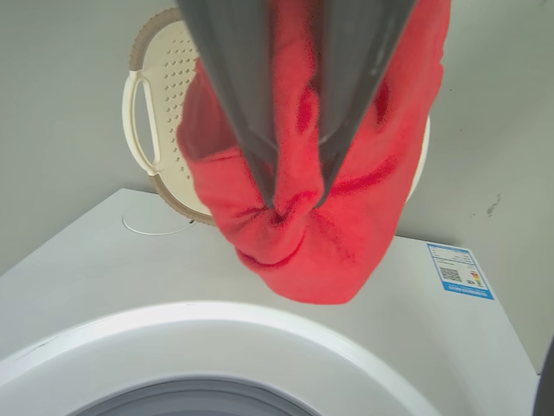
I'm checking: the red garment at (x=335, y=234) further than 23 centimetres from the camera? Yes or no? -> no
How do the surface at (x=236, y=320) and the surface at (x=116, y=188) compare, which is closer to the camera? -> the surface at (x=236, y=320)
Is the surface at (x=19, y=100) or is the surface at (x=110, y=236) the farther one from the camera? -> the surface at (x=19, y=100)
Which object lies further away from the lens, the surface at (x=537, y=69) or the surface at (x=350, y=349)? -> the surface at (x=537, y=69)
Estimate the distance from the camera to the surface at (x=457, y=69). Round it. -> 40 centimetres
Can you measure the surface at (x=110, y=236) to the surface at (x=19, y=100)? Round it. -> 32 centimetres
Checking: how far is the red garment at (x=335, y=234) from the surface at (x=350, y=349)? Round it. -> 26 centimetres
